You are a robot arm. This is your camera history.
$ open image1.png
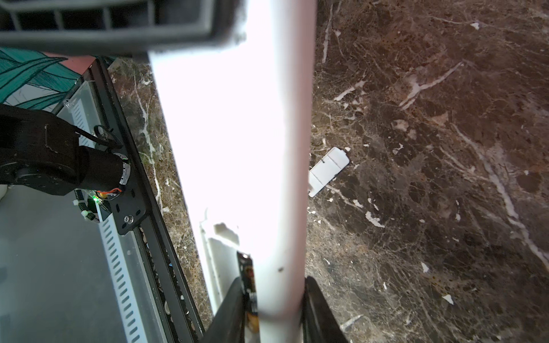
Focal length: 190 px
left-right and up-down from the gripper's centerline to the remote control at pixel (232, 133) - Left by 10 millimetres, up by 74 millimetres.
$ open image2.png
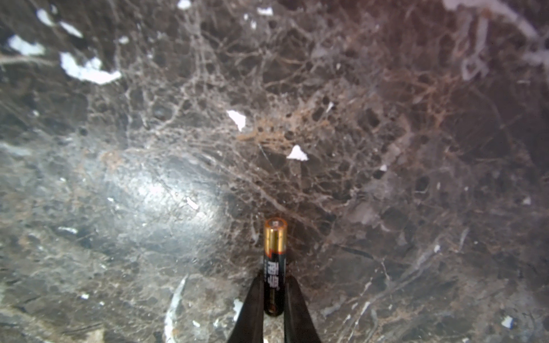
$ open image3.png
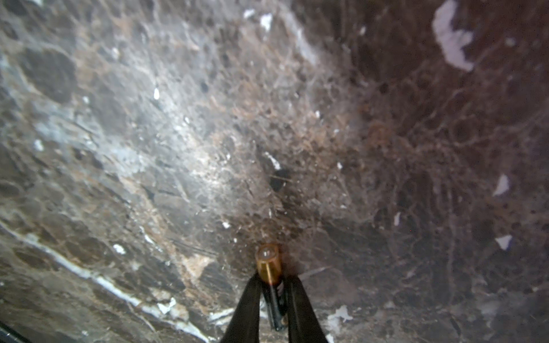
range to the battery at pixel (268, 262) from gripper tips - 19 millimetres.
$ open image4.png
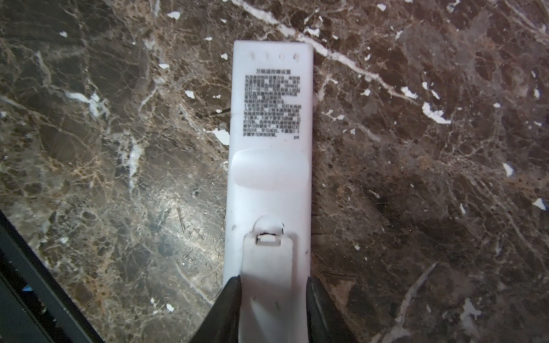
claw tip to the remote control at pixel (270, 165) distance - 58 millimetres.
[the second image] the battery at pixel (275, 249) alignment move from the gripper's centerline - Right by 2 millimetres, up by 23 millimetres.
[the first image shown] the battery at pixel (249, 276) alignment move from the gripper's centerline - Left by 8 millimetres, up by 23 millimetres.
